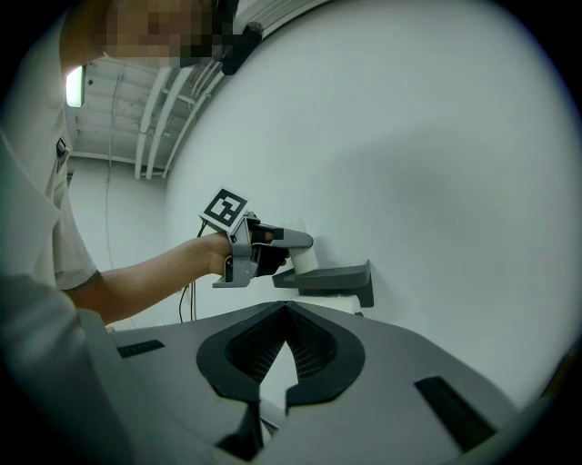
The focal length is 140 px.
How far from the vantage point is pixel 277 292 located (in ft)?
1.17

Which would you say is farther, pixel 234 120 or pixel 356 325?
pixel 234 120

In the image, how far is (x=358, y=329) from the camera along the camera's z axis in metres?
0.06

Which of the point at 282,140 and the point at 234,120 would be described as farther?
the point at 234,120

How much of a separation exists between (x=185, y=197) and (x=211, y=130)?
1.676ft

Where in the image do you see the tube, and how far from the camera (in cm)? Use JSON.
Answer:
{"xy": [306, 260], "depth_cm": 24.9}

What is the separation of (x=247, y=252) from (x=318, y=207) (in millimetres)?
177

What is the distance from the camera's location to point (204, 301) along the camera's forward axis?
2.168 feet

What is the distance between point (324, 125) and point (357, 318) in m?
0.38

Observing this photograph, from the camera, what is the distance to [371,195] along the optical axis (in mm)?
230

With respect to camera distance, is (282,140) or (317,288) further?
(282,140)

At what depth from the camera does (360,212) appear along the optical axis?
24.2 cm

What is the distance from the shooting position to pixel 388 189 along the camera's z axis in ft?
0.69

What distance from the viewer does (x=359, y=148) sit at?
0.775ft

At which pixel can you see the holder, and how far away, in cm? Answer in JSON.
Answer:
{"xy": [333, 280], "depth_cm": 18.9}

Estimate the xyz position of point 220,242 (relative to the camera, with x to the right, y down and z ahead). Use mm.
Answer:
(-114, 16, 211)

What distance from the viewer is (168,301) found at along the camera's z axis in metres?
1.44

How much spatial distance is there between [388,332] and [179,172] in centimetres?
168.3

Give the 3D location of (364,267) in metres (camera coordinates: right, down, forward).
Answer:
(0.119, 0.056, 0.200)
